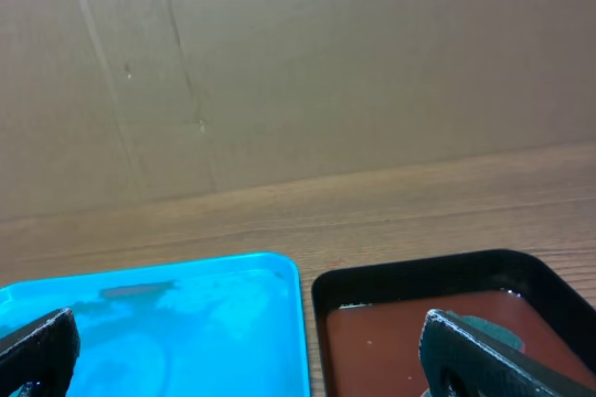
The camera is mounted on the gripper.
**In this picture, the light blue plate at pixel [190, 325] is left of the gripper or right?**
Left

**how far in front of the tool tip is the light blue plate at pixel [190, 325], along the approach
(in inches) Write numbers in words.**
Eight inches

